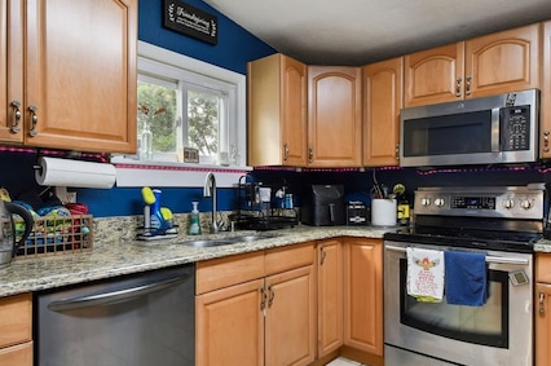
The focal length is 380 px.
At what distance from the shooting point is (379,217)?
2884mm

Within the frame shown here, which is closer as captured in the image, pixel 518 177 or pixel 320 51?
pixel 518 177

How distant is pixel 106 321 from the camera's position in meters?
1.31

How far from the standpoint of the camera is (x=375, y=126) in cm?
286

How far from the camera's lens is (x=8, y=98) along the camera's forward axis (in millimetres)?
1353

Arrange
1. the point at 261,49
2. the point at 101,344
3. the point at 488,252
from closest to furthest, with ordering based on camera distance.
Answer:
the point at 101,344 → the point at 488,252 → the point at 261,49

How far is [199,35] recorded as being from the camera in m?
2.40

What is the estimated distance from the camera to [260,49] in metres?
2.91

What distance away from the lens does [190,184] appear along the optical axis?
2387 mm

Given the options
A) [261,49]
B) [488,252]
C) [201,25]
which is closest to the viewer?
[488,252]

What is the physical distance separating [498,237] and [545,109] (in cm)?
78

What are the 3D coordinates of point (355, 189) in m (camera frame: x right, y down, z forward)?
(0.69, 0.06, 3.28)

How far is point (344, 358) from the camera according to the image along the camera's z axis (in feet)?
8.59

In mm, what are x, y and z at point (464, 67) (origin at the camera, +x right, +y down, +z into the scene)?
(1228, -745, 2470)

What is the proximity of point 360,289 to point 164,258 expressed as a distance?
148 centimetres

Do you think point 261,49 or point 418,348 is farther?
point 261,49

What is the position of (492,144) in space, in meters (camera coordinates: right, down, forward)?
(1.33, -0.24, 2.33)

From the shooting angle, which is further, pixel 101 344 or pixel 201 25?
pixel 201 25

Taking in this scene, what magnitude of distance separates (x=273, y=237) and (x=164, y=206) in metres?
0.68

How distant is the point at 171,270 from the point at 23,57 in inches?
38.5

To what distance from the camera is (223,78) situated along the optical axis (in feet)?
8.51

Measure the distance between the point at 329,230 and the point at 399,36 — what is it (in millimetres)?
1530

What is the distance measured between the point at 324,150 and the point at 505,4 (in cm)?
144
